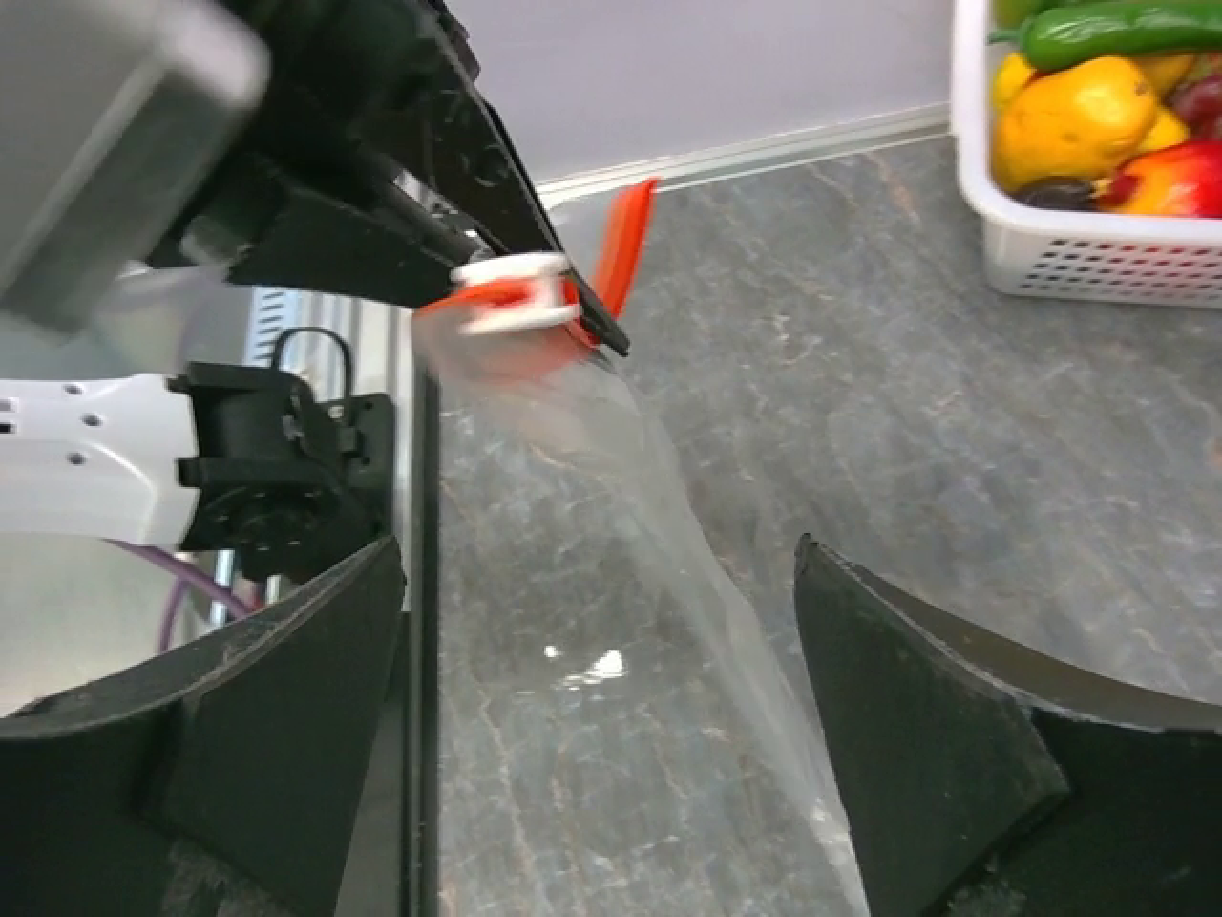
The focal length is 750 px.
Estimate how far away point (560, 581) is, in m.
0.429
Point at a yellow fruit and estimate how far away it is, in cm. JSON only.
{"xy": [1079, 119], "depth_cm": 39.2}
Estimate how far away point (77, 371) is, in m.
0.562
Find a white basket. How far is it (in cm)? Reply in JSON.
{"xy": [1041, 253], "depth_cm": 38.8}
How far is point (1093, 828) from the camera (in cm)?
6.0
